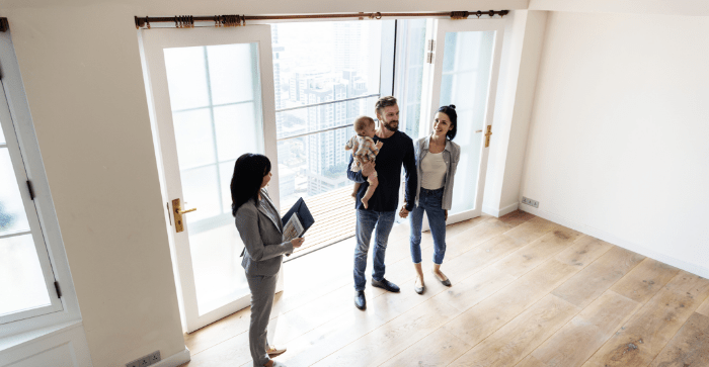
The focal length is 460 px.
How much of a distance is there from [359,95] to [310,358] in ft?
10.1

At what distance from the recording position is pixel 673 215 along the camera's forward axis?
3.88 m

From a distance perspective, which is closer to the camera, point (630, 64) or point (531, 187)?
point (630, 64)

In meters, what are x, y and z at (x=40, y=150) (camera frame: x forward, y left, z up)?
(2.09, 1.41, 0.15)

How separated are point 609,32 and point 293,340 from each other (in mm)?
3569

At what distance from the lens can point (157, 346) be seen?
2.70 meters

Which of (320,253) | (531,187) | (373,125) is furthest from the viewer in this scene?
(531,187)

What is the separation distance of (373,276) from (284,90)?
2126 millimetres

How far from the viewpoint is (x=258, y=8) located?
103 inches

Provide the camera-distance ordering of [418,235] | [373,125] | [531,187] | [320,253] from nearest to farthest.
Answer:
[373,125]
[418,235]
[320,253]
[531,187]

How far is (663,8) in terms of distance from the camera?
329 cm

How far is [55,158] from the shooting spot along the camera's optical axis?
2105 millimetres

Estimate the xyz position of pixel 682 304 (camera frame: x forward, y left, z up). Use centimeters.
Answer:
(346, -244, -91)

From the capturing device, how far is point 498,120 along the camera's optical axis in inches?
181

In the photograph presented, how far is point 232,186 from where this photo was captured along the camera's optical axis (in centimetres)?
229

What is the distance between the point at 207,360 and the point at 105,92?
1.68 metres

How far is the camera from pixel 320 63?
4.82 m

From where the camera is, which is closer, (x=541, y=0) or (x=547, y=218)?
(x=541, y=0)

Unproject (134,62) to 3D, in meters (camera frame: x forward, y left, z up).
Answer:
(2.20, 1.05, 0.58)

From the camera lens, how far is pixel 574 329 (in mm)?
3182

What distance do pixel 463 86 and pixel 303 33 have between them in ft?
5.38

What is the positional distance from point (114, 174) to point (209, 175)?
2.07 ft
